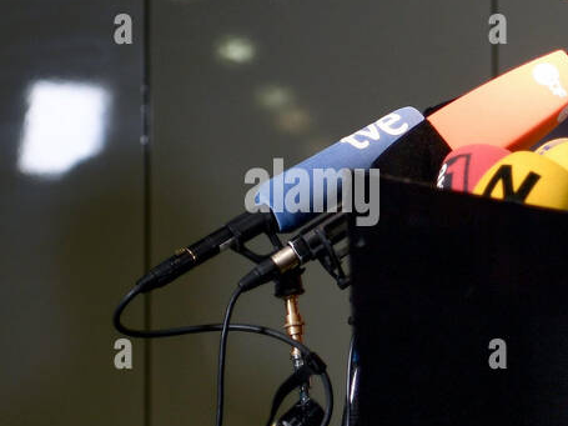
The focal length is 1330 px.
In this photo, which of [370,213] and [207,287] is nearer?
[370,213]

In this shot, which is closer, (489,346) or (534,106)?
(489,346)

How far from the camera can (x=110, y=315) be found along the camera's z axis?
11.7 feet

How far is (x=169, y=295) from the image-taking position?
354 centimetres

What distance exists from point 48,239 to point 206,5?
76cm

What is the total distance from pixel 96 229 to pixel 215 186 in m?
0.34

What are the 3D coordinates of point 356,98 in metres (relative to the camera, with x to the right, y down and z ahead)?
(0.19, -0.31, 3.58)

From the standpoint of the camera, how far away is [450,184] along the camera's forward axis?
1213 mm

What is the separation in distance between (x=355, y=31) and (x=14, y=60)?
3.01ft

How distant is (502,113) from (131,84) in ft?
7.76

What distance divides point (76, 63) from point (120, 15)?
6.8 inches

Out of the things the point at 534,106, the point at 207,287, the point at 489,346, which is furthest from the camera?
the point at 207,287

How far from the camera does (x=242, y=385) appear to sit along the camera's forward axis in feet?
11.5

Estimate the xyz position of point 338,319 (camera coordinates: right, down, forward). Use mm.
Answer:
(146, 282, 3530)

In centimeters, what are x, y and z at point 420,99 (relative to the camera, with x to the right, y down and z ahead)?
(36, -30, 357)

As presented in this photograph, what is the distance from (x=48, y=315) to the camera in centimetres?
354

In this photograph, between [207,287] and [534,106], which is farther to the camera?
[207,287]

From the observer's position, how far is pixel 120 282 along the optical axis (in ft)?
11.6

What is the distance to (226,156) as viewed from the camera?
3594 millimetres

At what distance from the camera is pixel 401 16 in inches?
141

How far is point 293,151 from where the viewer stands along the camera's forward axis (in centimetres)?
359

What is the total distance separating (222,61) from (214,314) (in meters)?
0.68

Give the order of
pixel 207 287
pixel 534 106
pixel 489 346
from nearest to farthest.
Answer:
pixel 489 346 → pixel 534 106 → pixel 207 287
